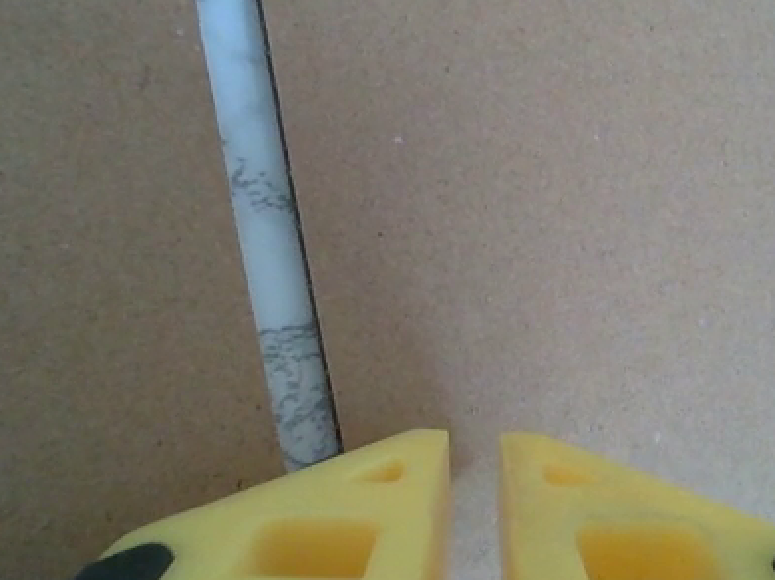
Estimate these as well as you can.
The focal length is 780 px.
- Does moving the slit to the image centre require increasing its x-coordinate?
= yes
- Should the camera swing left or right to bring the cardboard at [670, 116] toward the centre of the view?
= right
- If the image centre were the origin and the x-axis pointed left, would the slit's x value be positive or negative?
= positive
